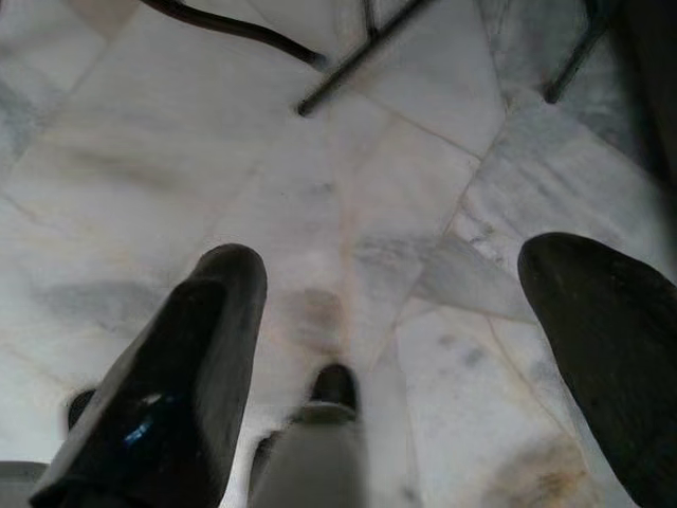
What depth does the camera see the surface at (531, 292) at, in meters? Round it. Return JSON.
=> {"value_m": 0.10}
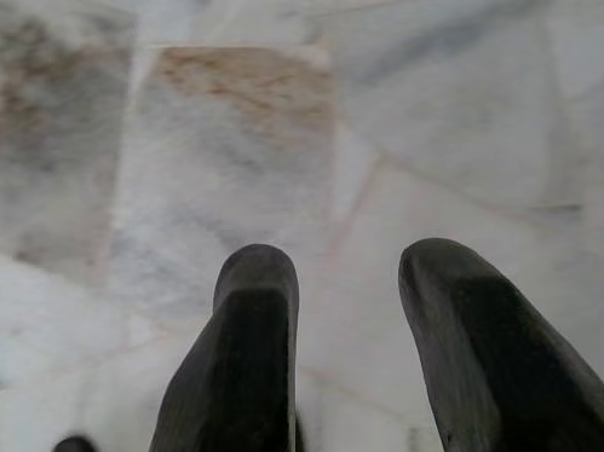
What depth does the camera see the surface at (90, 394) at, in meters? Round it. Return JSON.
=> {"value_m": 0.66}
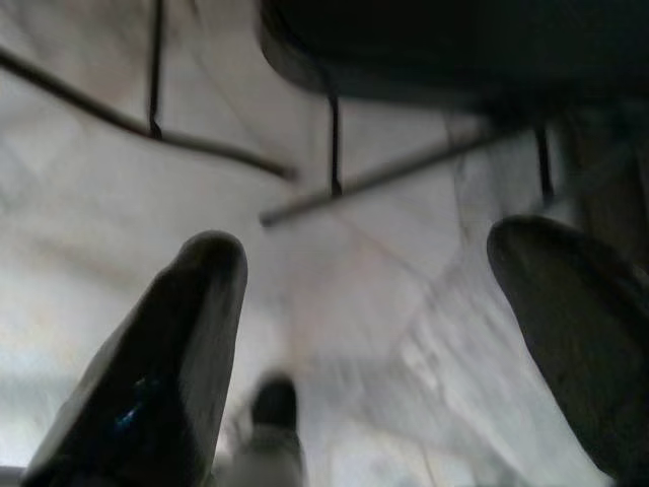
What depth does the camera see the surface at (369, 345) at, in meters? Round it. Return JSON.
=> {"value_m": 0.66}
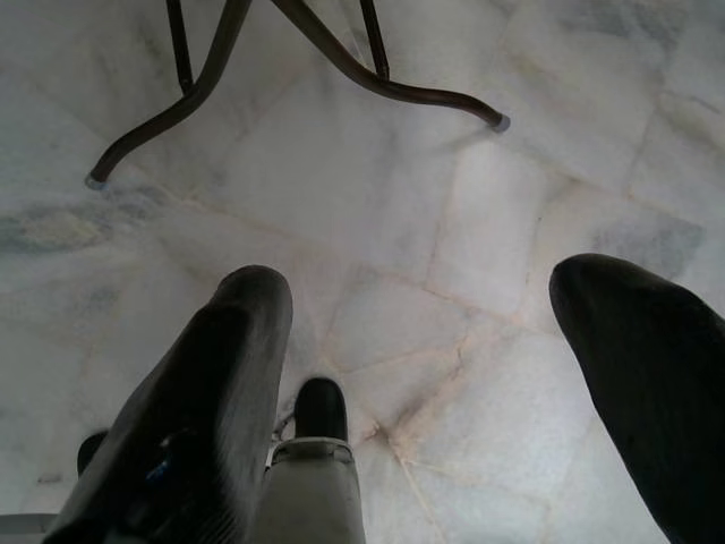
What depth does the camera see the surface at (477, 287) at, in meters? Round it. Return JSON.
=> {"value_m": 0.69}
